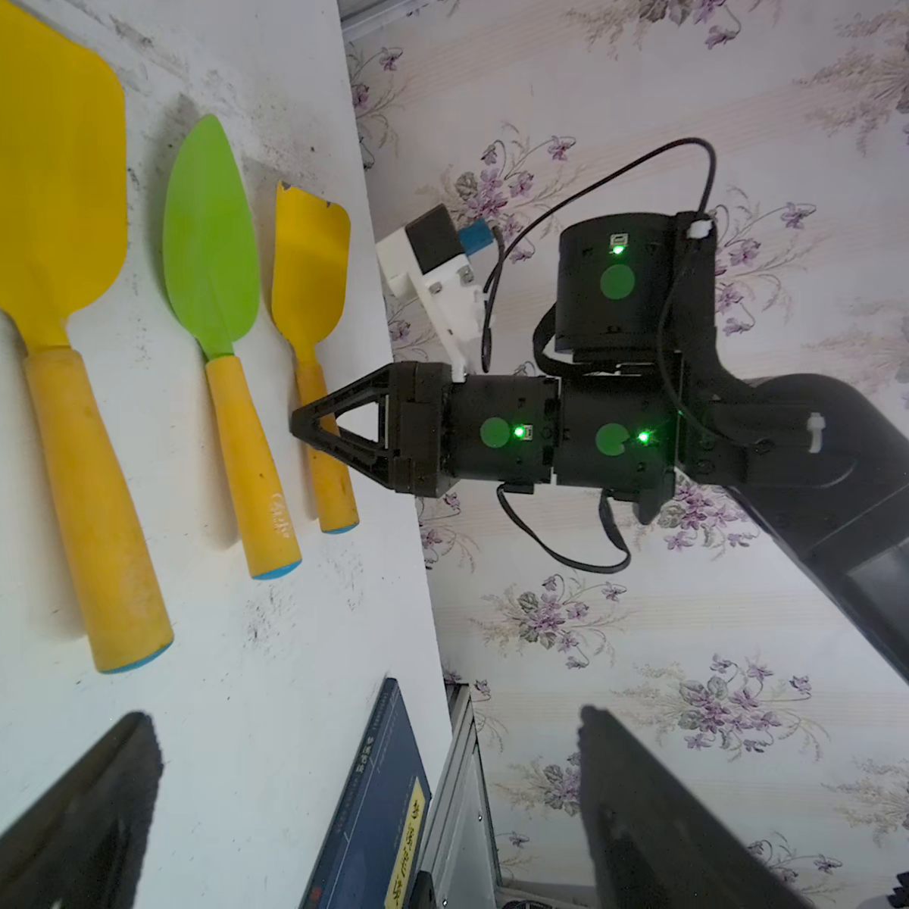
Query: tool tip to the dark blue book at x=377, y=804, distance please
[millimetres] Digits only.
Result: 329
